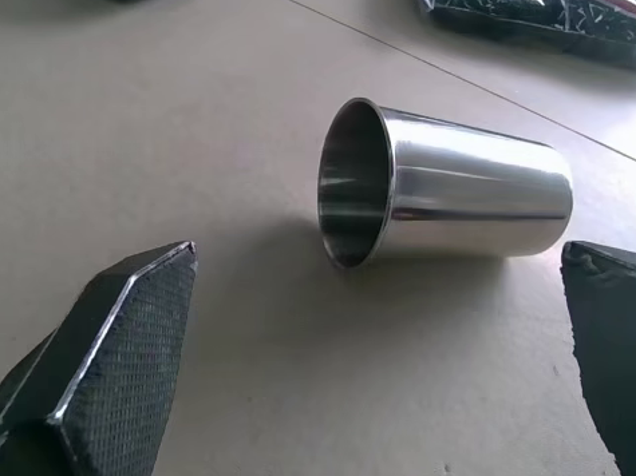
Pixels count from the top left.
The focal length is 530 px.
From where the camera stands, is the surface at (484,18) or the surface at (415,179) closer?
the surface at (415,179)
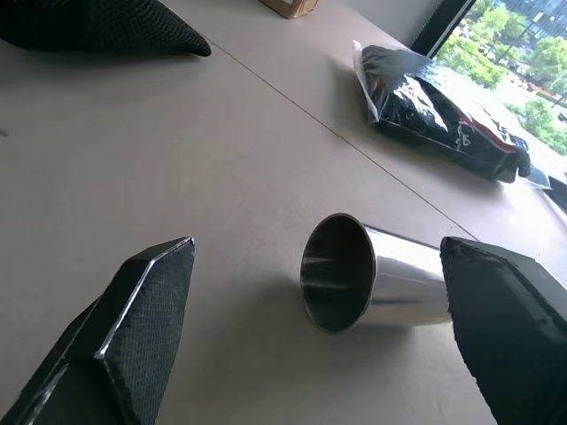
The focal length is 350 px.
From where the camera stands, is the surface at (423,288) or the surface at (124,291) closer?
the surface at (124,291)
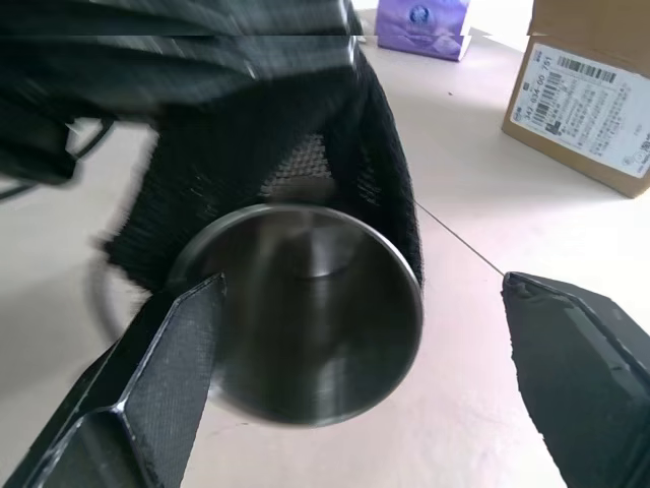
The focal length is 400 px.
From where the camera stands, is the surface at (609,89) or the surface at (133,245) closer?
the surface at (133,245)
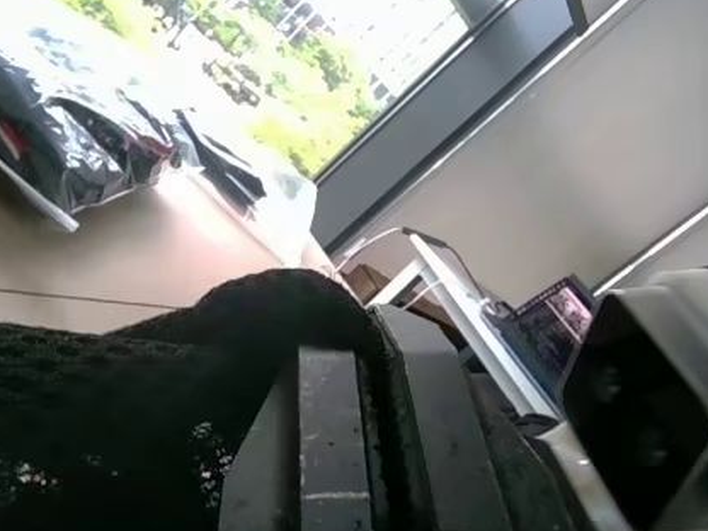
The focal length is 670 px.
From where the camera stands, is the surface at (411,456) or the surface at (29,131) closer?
the surface at (411,456)
